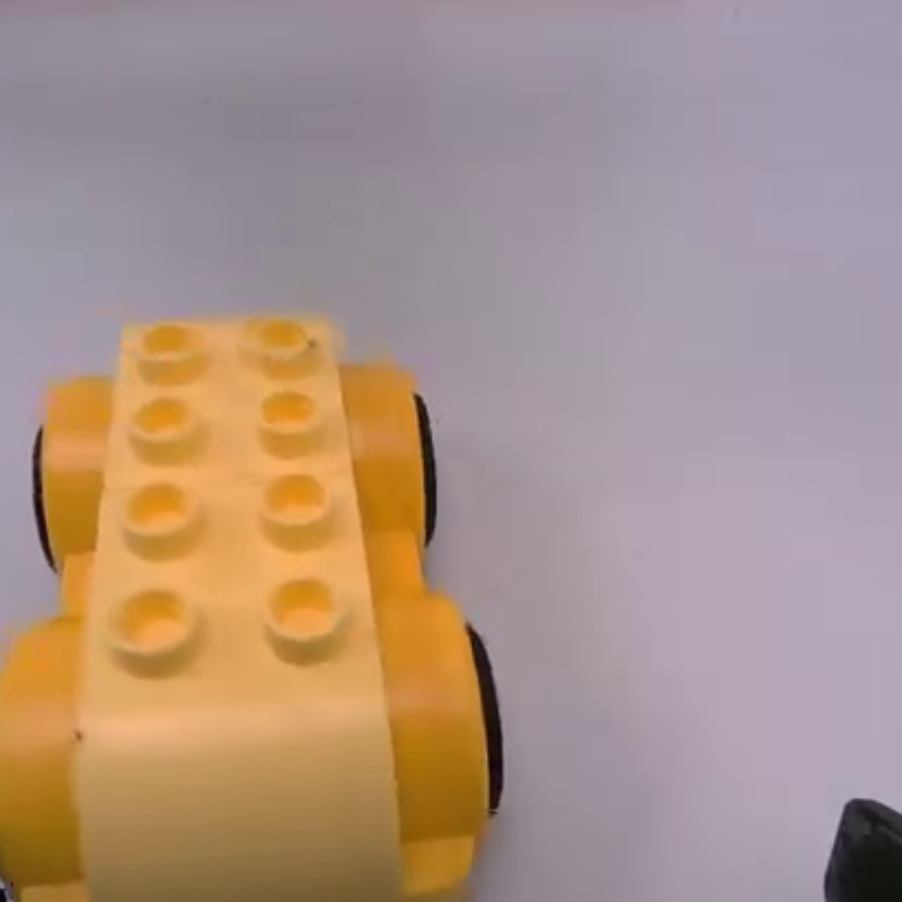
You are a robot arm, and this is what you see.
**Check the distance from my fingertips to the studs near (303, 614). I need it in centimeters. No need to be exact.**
About 3 cm from the studs near (303, 614).

